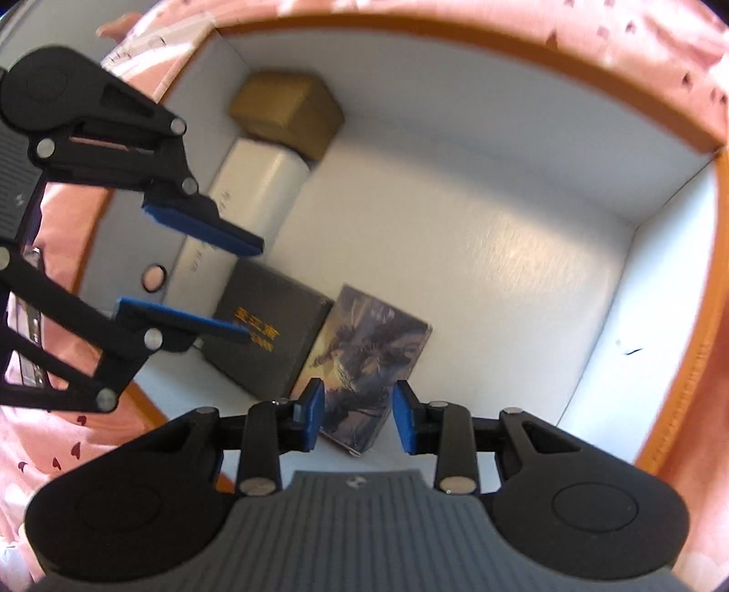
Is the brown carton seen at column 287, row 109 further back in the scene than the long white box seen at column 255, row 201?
no
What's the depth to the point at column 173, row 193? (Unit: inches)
roughly 5.1 inches
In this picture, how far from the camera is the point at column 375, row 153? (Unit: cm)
roughly 21.9 centimetres
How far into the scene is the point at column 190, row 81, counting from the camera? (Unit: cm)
roughly 16.3 centimetres
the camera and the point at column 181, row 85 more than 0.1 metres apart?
yes
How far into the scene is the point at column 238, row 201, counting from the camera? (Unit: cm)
roughly 21.8 centimetres
